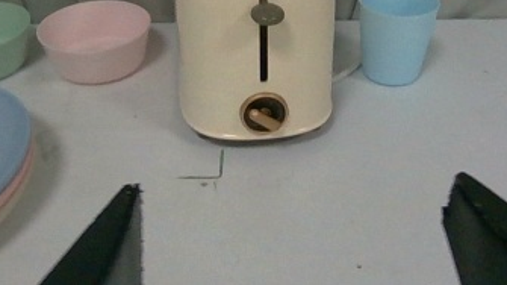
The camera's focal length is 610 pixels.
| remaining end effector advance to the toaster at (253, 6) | 33 cm |
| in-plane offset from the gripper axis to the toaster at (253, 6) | 2 cm right / 13 cm down |
